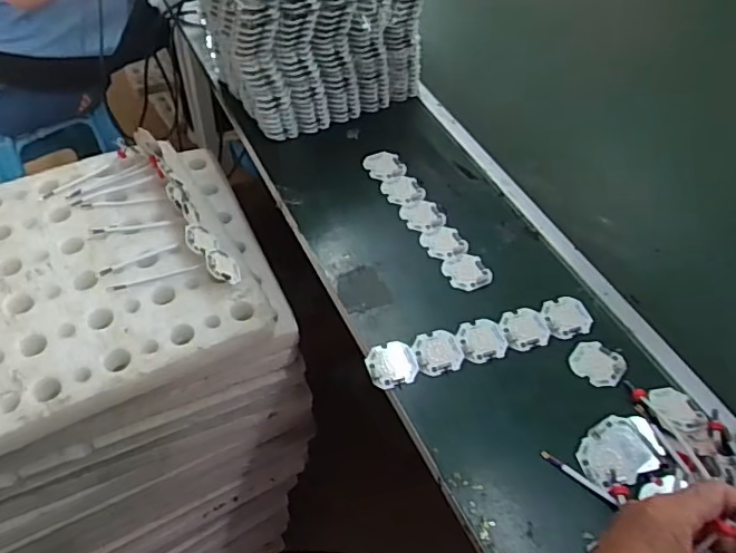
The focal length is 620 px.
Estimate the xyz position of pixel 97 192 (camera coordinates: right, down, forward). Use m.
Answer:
(-0.350, -0.109, 0.801)

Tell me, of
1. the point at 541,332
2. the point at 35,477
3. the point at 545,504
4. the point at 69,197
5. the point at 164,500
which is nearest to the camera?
the point at 545,504

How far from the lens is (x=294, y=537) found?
3.964ft

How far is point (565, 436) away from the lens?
0.56m

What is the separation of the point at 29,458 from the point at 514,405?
51.6cm

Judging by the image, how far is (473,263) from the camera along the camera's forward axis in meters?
0.68

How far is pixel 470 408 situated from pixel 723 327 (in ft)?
1.38

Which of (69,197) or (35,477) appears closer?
(35,477)

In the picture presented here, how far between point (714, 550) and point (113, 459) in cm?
64.4

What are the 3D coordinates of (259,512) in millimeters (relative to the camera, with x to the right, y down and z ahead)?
(-186, 404, 1061)

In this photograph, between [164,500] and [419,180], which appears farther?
[164,500]

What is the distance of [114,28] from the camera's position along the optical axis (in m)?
1.18

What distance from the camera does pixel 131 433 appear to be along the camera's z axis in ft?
2.37

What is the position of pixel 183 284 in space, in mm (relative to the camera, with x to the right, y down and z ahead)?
(-213, 10, 713)

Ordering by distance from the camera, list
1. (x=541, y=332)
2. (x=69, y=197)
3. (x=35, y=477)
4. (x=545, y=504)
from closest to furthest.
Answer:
(x=545, y=504) → (x=541, y=332) → (x=35, y=477) → (x=69, y=197)

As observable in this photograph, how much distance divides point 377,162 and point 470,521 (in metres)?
0.45

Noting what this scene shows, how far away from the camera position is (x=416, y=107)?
2.829 ft

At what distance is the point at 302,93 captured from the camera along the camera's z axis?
773mm

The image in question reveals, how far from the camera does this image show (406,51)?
2.640ft

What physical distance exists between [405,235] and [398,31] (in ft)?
0.86

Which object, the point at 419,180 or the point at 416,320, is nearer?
the point at 416,320

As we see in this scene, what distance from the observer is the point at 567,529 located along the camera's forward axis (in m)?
0.51

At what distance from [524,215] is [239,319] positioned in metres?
0.36
